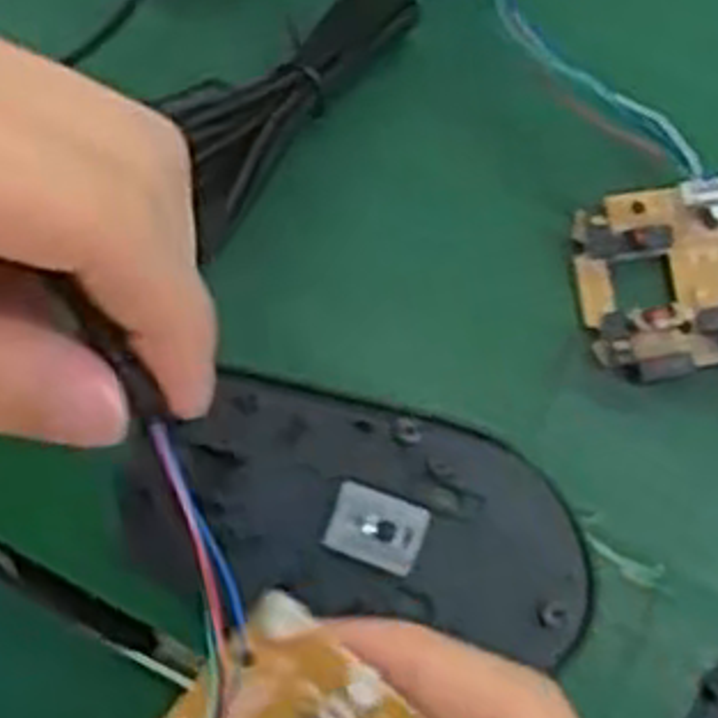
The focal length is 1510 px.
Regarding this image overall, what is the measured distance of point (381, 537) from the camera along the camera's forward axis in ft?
1.186

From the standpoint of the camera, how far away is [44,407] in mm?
252

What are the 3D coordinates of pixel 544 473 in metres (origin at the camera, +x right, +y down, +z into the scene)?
(0.044, 0.027, 0.371)

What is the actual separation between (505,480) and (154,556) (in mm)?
86

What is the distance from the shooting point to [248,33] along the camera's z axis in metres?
0.401

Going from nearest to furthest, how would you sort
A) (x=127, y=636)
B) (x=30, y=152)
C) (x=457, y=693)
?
(x=30, y=152) → (x=457, y=693) → (x=127, y=636)

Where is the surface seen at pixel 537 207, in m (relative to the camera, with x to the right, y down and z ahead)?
(0.045, -0.038, 0.382)

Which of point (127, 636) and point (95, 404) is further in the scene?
point (127, 636)

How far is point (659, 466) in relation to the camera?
0.373 metres

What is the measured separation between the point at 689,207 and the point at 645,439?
0.058 metres

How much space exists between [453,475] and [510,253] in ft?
0.188

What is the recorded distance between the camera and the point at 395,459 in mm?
372

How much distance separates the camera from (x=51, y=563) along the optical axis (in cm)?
36.7

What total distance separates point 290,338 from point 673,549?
10.3 centimetres

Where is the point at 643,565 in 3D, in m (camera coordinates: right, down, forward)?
(0.067, 0.048, 0.368)

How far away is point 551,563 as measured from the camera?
14.60 inches

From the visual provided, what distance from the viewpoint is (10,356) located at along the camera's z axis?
0.814ft

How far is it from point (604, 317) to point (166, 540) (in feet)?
0.389

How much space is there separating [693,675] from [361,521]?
85mm

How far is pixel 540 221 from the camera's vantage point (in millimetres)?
381

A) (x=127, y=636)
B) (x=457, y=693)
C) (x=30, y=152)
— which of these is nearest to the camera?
(x=30, y=152)

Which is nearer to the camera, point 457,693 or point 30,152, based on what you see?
point 30,152
